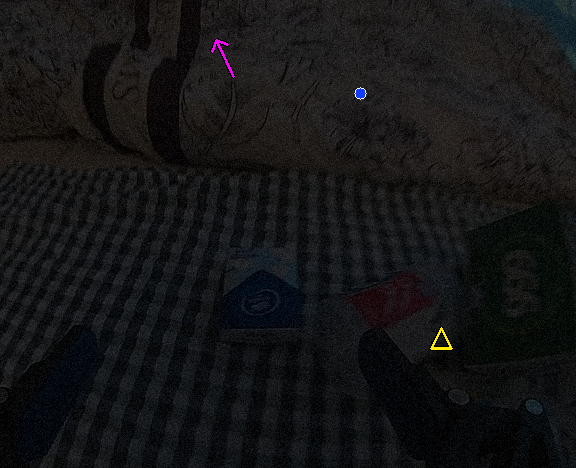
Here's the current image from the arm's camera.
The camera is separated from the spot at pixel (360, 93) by 327mm.
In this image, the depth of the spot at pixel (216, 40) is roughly 422mm.
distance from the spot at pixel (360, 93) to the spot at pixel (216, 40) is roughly 256mm
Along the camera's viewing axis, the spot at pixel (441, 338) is 175mm out.
